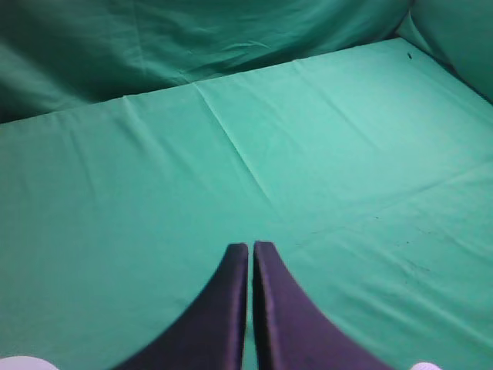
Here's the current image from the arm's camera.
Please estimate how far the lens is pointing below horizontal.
52°
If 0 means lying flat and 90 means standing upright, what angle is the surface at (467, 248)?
0°
